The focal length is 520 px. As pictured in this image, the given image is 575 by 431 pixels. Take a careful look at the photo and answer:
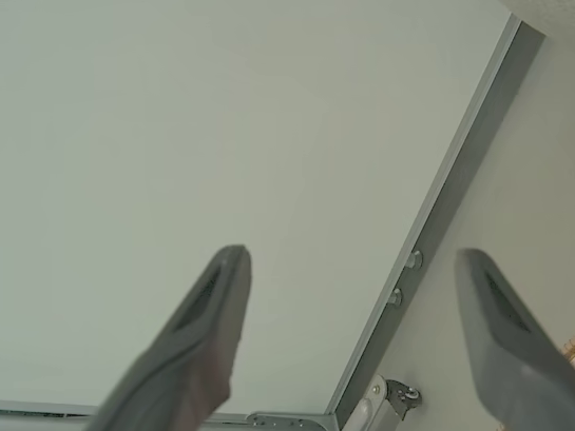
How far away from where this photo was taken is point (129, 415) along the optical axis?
0.237ft

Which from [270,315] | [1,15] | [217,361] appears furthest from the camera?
[270,315]

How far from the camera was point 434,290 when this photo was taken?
0.867 m

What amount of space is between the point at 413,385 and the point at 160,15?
696 mm

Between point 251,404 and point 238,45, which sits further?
point 251,404

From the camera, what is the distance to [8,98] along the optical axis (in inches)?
25.44

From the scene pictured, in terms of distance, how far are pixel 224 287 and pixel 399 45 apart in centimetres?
64.4

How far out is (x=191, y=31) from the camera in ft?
2.084

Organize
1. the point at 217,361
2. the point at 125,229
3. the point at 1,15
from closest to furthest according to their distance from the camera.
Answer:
the point at 217,361, the point at 1,15, the point at 125,229

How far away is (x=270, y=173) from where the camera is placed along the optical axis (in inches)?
29.45

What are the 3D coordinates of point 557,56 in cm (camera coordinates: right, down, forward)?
(36.6, -21.7, 67.2)

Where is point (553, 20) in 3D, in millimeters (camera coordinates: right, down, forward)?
(166, -122, 309)

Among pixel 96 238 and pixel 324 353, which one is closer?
pixel 96 238

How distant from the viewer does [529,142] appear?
701mm

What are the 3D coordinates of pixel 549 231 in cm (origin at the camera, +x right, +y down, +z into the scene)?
(33.5, 2.1, 63.6)

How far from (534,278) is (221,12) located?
0.517 meters

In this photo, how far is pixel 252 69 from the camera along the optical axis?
0.668 meters

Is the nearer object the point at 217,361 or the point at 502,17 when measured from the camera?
the point at 217,361

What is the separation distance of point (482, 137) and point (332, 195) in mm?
265

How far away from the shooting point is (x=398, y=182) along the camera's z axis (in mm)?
783

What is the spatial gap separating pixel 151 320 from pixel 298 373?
11.56 inches

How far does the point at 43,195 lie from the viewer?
719mm

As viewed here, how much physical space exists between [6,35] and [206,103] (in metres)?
0.233
